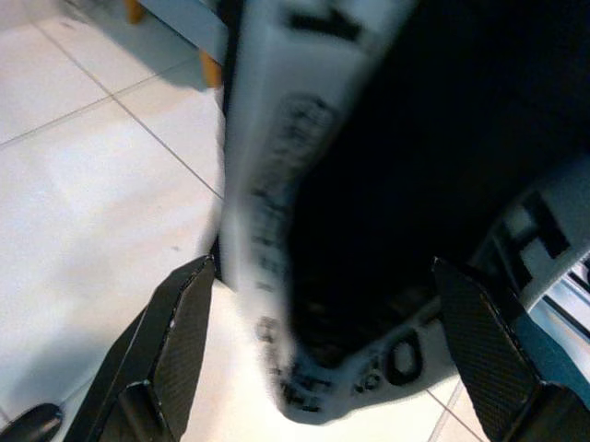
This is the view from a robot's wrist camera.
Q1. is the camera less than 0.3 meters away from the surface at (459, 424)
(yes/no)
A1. no

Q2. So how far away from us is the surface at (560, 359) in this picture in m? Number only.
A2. 0.068

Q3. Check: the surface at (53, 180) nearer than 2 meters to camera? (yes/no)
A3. yes

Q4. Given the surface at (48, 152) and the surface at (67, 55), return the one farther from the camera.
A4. surface at (67, 55)

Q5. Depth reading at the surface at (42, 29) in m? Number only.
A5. 0.996

